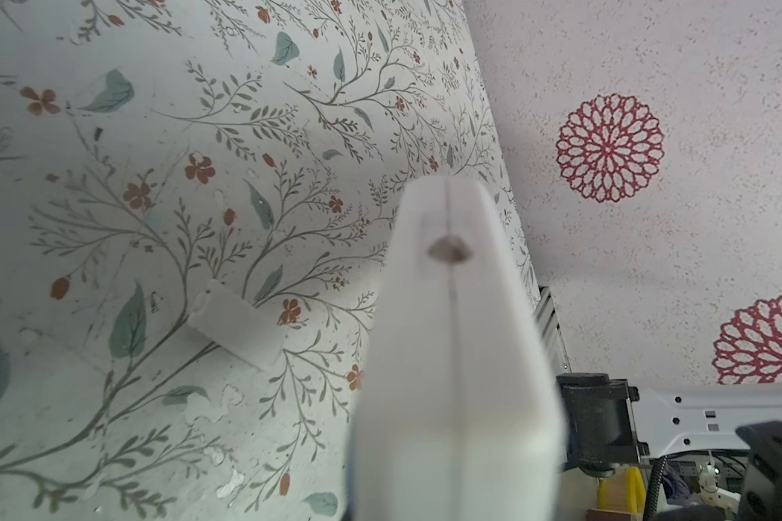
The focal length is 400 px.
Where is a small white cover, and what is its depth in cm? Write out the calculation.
Pixel: (236, 324)
Opposite edges: (195, 299), (278, 352)
Apparent span = √((278 - 195)² + (352 - 299)²) = 98 px
Real span ≈ 5.6 cm
Depth = focal length · real span / apparent span = 400 · 5.6 / 98 = 22.9 cm
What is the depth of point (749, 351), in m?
0.653
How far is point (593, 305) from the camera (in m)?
0.750
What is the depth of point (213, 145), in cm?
23.9
